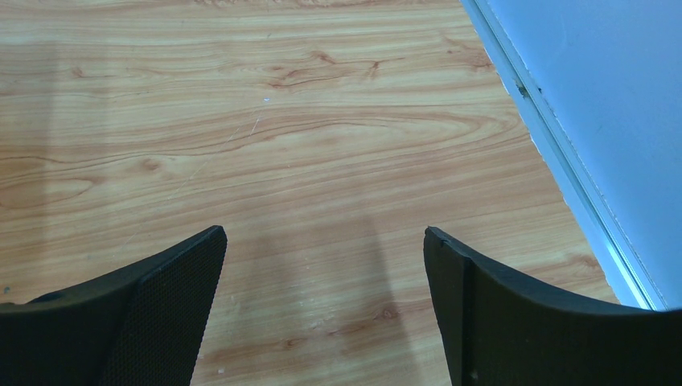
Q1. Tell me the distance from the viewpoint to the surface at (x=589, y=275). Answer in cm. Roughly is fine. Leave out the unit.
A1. 22

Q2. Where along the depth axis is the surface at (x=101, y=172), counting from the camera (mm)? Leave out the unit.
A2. 194

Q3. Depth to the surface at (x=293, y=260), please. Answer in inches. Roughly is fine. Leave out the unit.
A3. 8

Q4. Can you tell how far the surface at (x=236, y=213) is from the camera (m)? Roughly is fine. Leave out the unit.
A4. 0.20

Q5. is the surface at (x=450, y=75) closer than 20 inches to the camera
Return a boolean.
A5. True

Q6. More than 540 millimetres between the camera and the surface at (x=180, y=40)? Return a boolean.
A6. False

